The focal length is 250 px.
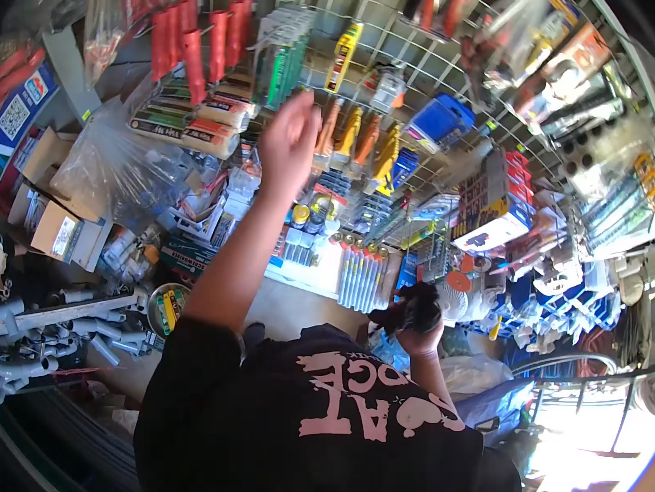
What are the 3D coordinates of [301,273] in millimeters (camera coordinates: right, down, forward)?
(-123, 134, 1208)

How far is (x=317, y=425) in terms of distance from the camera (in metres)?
0.201

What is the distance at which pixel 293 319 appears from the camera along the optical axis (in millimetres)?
1516

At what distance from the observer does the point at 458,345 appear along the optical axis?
1.492 metres

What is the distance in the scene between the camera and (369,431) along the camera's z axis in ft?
0.693

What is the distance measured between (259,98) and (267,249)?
29.7cm

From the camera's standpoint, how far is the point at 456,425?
22.8 cm

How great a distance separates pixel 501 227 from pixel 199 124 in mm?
667

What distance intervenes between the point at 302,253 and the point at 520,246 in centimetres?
89.4

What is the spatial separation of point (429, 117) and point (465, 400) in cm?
153.0

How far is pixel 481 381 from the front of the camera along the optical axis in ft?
3.749

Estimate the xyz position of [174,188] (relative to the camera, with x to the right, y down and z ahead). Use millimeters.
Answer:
(-434, -162, 611)

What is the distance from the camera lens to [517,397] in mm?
1055

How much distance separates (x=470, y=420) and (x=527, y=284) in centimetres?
84.6

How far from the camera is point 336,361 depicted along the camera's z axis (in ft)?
1.209

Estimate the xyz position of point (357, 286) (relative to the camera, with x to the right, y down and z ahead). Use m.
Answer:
(0.149, 0.199, 1.217)

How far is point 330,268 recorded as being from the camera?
119.2cm
